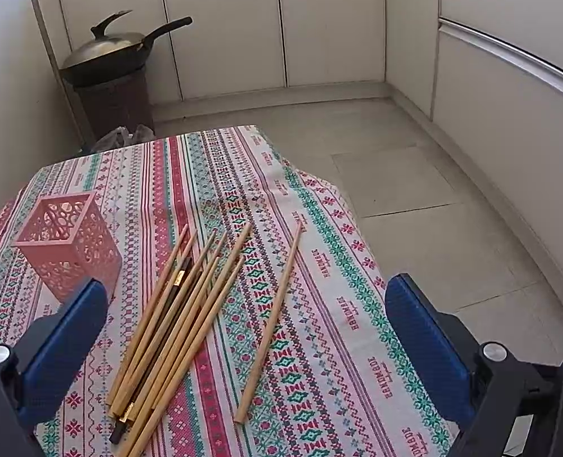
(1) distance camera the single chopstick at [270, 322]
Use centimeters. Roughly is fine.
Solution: 31 cm.
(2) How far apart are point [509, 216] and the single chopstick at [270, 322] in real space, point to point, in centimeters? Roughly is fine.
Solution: 70 cm.
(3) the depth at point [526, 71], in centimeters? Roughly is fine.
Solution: 51 cm.
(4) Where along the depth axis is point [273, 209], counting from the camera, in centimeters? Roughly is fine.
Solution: 44 cm.
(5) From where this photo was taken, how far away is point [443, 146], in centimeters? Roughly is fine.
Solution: 100 cm.
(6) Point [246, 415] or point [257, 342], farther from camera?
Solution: Point [257, 342].
